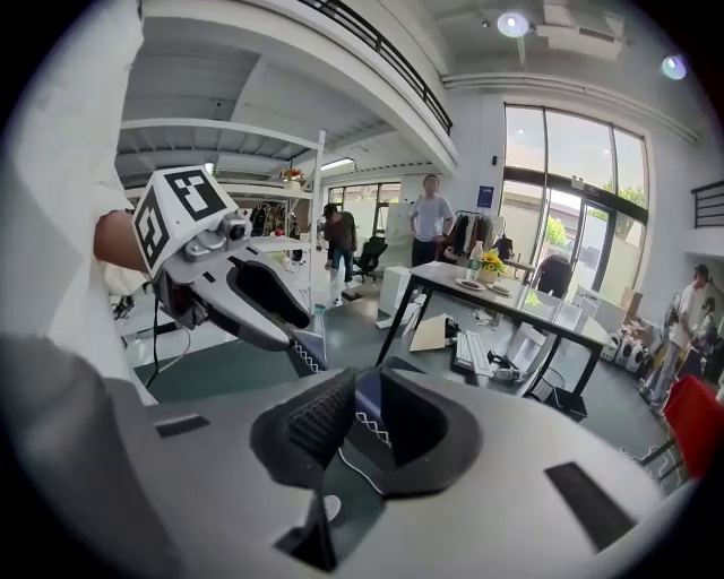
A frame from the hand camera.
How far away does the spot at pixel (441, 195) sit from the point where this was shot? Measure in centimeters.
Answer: 361cm.
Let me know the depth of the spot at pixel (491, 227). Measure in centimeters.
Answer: 279cm.
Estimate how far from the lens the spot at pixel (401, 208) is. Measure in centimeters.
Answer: 397cm.
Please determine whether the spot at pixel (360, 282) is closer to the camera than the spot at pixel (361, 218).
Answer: Yep.
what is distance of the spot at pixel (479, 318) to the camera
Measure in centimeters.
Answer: 211cm.
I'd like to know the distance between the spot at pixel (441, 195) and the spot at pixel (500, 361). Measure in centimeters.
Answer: 374cm.
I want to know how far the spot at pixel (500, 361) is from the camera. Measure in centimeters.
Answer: 128cm.
